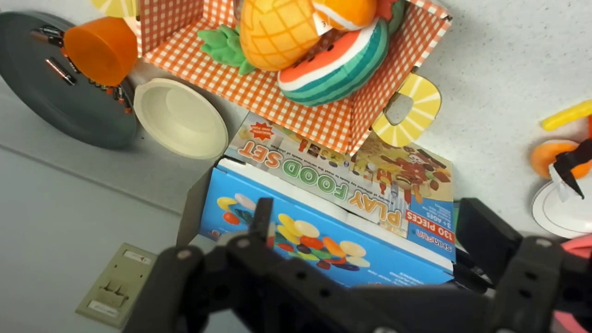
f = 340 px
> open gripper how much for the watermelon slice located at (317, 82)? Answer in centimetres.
The watermelon slice located at (317, 82): about 4.7 centimeters.
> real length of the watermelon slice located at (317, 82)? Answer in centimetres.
Maybe 11.3 centimeters.
